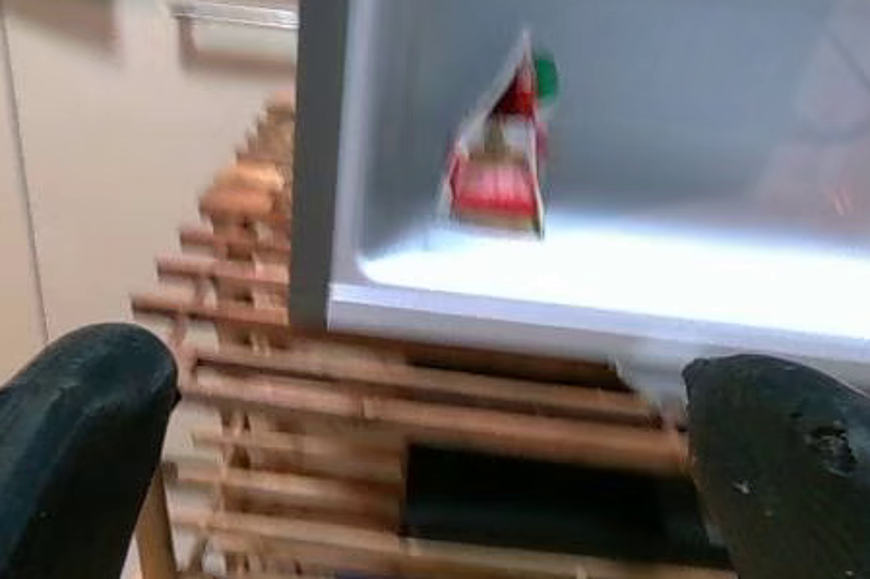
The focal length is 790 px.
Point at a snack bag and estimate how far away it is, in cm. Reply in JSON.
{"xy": [491, 190], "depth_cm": 46.5}
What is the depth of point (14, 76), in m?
0.84
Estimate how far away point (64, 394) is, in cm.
7.4
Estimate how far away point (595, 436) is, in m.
0.38
